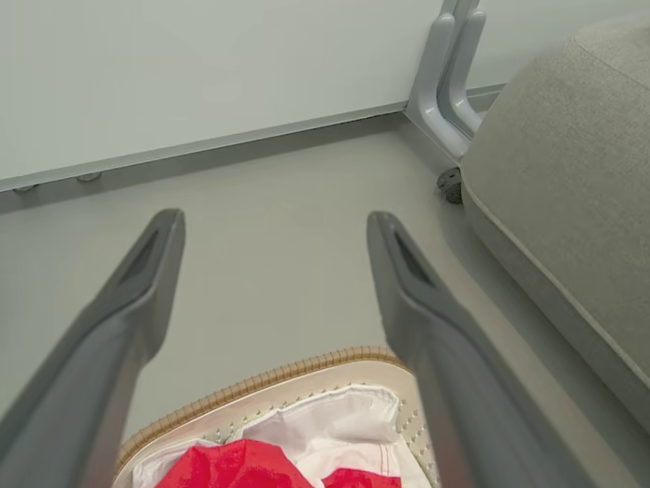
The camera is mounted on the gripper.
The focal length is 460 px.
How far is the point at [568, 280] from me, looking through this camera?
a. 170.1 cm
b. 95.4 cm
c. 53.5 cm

c.

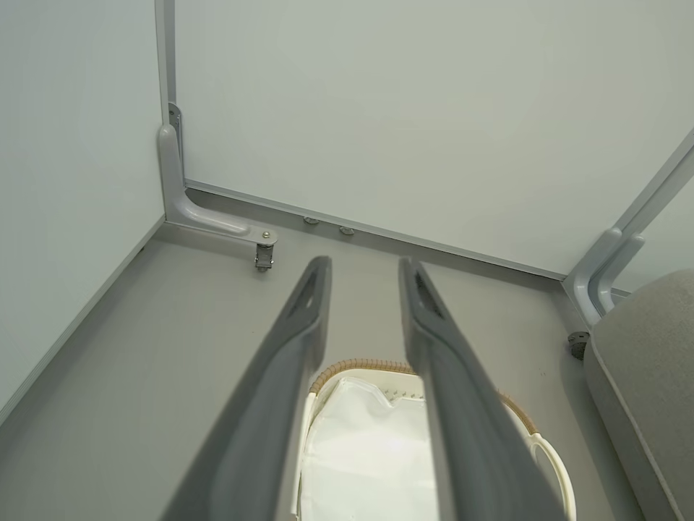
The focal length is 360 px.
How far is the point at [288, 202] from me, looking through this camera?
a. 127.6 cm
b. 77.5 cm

b.

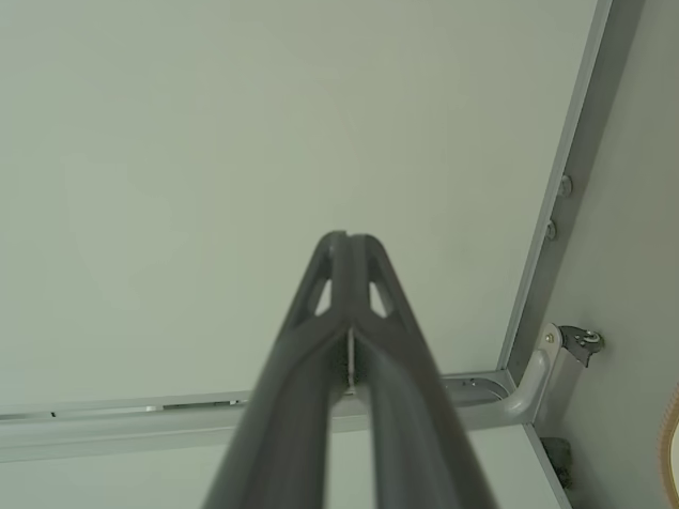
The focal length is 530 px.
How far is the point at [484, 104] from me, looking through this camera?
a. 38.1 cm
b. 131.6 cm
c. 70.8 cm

c.

